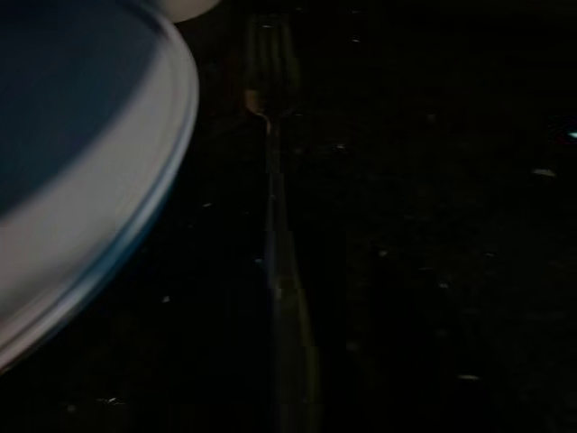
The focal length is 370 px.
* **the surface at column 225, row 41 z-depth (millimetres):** 198
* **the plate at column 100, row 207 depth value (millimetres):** 126
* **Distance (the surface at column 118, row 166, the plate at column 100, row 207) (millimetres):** 17
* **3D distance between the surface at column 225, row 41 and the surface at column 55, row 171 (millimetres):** 113
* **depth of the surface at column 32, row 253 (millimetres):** 119
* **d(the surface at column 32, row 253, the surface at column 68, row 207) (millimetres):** 18
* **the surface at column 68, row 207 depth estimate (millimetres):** 125
